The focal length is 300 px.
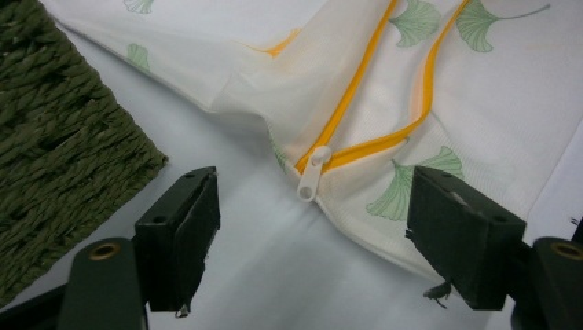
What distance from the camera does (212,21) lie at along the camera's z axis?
8.49 inches

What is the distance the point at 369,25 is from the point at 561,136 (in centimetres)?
12.3

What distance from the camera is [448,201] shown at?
3.11 inches

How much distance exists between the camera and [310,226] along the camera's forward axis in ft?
0.447

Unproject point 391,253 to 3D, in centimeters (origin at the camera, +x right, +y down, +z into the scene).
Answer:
(4.3, 3.8, 12.7)

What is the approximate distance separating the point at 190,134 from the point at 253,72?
0.055 metres

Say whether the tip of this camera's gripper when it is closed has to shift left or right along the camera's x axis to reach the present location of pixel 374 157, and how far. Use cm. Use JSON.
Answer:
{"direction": "right", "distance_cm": 3.2}

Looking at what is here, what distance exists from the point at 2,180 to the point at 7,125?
0.064 feet

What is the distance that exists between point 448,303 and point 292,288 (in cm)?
6.3

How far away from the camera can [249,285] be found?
124mm

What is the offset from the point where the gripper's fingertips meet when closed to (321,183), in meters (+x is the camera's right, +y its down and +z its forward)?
(0.005, 0.001, 0.032)

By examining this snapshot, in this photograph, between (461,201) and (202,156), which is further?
(202,156)

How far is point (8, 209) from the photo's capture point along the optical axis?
0.106 metres

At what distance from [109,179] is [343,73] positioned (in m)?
0.133

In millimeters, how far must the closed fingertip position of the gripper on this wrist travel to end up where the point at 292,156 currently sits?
42

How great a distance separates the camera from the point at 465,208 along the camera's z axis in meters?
0.074

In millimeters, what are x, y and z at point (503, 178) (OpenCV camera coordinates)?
(103, 6, 143)

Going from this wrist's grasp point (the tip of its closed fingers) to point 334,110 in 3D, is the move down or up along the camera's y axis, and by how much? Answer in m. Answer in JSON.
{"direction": "up", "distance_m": 0.038}

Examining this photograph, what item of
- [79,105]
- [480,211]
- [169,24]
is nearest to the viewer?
[480,211]

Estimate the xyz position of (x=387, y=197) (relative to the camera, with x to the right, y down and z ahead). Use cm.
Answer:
(4.5, 1.5, 14.1)

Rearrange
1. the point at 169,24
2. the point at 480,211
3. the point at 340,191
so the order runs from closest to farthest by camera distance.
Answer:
the point at 480,211 < the point at 340,191 < the point at 169,24

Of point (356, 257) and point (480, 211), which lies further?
point (356, 257)

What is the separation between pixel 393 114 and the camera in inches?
6.47

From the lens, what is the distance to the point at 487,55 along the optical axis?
0.184 meters

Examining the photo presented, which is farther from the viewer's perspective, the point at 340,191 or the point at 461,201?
the point at 340,191

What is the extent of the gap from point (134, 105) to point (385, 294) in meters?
0.169

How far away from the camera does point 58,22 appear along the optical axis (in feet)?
0.729
